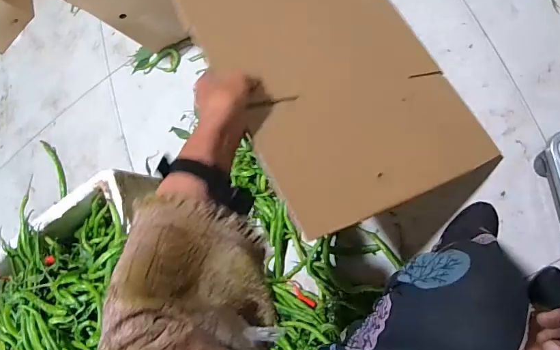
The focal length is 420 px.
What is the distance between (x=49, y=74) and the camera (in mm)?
1104

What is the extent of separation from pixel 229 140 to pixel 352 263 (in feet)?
1.264

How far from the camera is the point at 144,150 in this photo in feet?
3.034

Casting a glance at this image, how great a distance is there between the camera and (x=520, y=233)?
648mm

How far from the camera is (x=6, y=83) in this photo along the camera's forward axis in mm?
1210

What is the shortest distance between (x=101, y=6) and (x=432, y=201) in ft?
2.361

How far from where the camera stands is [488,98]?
0.687 m

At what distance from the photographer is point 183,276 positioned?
332 millimetres

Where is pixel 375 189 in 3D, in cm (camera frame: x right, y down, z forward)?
(11.6, 1.7, 50.7)

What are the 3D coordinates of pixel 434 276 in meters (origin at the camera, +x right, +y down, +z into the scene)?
(0.102, 0.069, 0.263)

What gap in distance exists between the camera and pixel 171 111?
35.85 inches

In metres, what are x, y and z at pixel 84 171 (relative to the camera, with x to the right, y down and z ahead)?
(-0.505, -0.008, 0.997)

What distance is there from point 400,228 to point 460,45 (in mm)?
365

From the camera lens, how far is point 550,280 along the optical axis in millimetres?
587

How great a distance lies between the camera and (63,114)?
3.424 feet
